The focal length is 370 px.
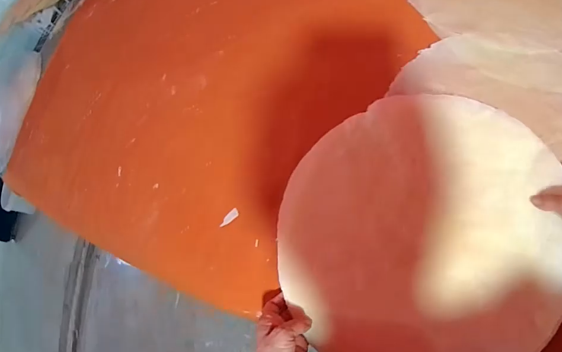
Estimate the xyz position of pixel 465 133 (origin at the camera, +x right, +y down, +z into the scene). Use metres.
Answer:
(0.231, -0.059, 0.420)

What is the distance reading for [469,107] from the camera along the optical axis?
428 mm

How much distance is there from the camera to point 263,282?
19.33 inches

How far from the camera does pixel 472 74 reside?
45.9cm

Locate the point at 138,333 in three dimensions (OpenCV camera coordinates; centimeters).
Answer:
(-81.3, 77.9, 171.5)

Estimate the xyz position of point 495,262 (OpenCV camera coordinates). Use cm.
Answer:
(24.4, 9.9, 35.8)

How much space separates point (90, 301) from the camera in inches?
77.10

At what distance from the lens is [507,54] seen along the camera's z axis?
450 millimetres

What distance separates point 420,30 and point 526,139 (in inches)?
9.66

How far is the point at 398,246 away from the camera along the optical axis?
412mm

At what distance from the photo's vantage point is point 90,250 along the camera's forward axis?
6.730 feet

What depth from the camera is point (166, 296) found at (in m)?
1.647

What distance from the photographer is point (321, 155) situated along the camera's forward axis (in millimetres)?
483
